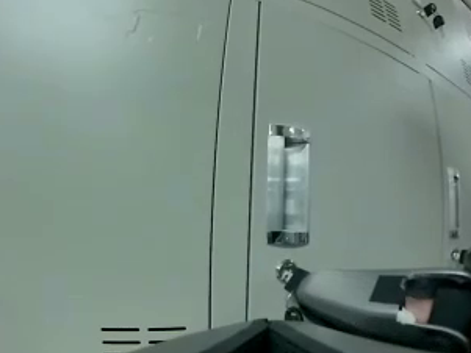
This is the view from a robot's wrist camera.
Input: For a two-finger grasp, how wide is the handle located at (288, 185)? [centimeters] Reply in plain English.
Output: In reality, the handle located at (288, 185) is 4.0 centimeters wide.
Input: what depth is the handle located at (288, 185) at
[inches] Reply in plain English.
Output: The camera is separated from the handle located at (288, 185) by 8.3 inches.
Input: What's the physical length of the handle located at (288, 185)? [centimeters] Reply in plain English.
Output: Tip to tip, the handle located at (288, 185) measures about 11.1 centimeters.
